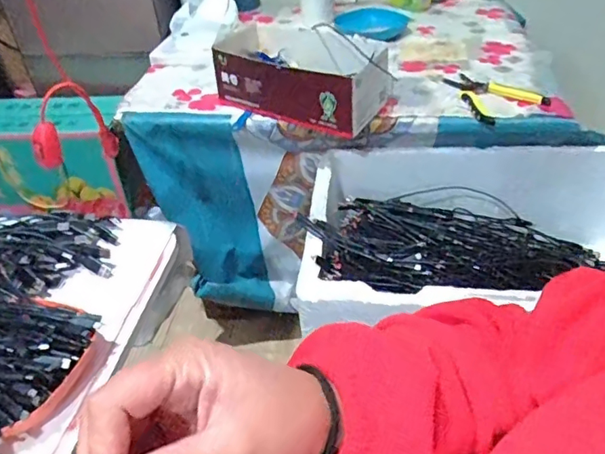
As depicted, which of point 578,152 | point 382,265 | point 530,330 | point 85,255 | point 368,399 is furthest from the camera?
point 578,152

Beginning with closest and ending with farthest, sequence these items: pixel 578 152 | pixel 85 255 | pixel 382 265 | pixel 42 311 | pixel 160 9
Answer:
pixel 42 311 < pixel 85 255 < pixel 382 265 < pixel 578 152 < pixel 160 9

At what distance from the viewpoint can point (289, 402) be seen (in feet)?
0.820

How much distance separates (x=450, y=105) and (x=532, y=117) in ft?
0.393

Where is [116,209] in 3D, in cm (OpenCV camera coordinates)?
(-36.5, -3.5, 105.0)

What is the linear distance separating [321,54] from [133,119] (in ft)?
1.034

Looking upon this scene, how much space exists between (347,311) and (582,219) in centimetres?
46.2

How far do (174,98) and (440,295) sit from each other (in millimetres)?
538

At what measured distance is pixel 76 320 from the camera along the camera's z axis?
490mm

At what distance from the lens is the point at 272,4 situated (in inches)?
49.40

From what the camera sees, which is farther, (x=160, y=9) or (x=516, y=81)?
(x=160, y=9)

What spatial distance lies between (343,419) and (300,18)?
1008 millimetres

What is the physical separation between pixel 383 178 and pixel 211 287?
391 mm

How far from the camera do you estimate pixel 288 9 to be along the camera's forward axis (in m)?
1.244

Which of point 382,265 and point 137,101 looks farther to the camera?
point 137,101

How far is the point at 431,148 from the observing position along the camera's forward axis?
33.65 inches

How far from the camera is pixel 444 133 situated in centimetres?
81.6

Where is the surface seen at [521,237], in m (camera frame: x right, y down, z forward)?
(0.324, 0.016, 0.793)

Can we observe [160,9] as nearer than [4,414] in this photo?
No

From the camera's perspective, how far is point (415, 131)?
808 millimetres

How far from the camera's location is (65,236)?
62.1 centimetres

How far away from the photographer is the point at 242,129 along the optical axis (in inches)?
33.03

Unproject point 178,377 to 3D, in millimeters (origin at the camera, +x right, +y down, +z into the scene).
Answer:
(-55, 67, 239)
